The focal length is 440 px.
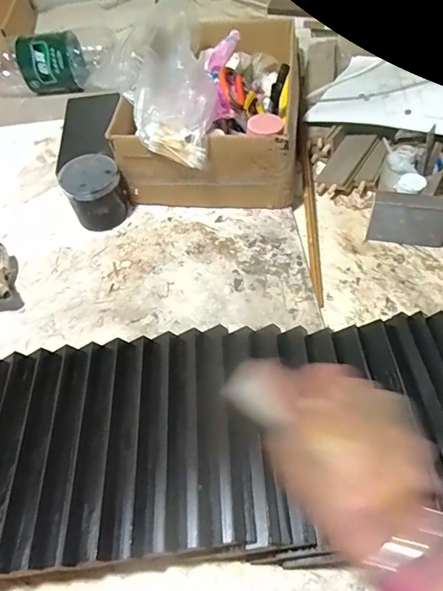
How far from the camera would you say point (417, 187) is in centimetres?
59.5

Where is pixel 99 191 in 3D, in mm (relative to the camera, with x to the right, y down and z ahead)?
(-167, -142, 602)

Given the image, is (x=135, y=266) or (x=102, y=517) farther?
(x=135, y=266)

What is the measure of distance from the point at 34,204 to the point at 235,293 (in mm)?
391

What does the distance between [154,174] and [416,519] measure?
0.531 metres

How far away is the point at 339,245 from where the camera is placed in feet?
2.074

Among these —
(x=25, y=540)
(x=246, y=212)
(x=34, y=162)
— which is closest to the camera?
(x=25, y=540)

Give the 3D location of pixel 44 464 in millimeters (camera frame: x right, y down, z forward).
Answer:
(-163, 155, 401)

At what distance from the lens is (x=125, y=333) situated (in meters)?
0.551

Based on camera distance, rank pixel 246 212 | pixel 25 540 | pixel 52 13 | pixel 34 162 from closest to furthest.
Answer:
pixel 25 540 → pixel 246 212 → pixel 34 162 → pixel 52 13

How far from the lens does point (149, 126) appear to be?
55.9 centimetres

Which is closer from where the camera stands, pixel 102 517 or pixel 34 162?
pixel 102 517

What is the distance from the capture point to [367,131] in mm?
698

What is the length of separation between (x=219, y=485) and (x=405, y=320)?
0.254m

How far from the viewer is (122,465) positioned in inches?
15.66

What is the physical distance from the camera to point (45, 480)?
39.3 centimetres

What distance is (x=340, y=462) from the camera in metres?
0.266

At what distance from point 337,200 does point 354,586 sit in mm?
512

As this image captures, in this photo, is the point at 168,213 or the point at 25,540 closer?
the point at 25,540

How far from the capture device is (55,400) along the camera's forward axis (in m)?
0.437

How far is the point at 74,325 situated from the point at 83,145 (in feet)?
1.207

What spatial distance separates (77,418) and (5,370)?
4.12 inches

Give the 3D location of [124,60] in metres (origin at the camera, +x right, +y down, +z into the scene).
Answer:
(-0.144, -0.349, 0.653)
